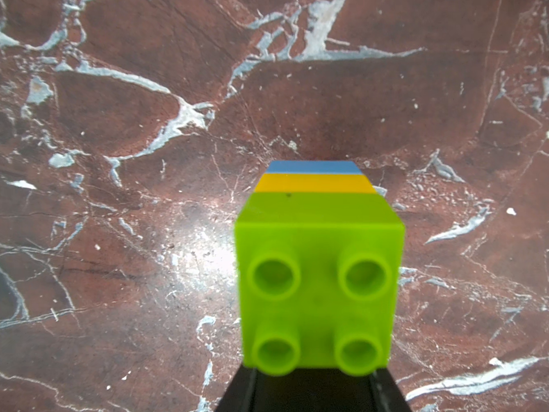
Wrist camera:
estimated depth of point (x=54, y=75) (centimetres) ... 14.7
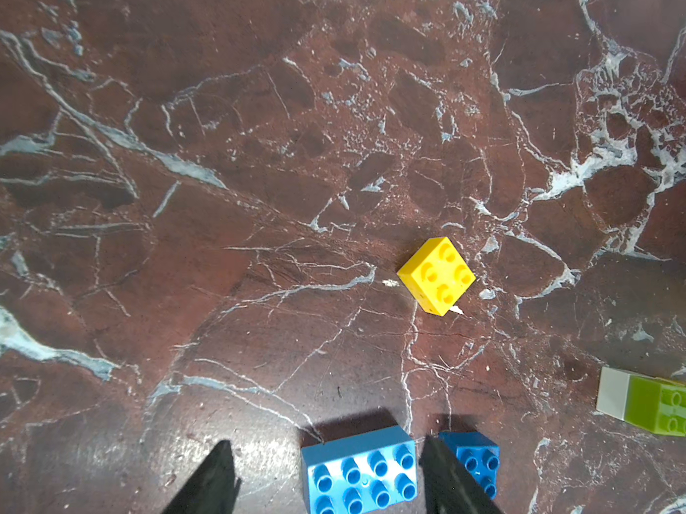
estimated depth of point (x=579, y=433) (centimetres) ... 26.0
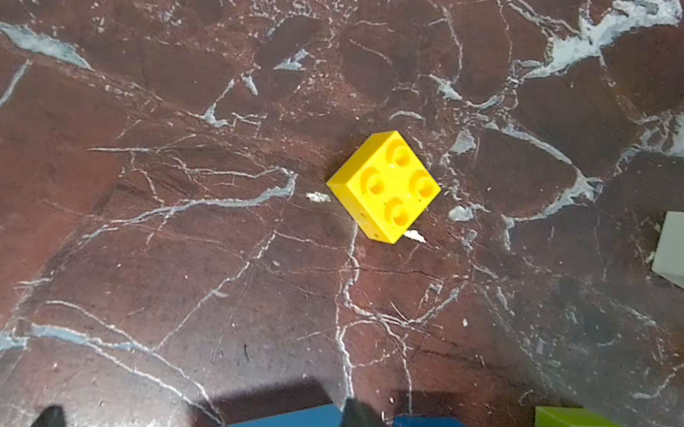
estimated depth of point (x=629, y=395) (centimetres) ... 31.0
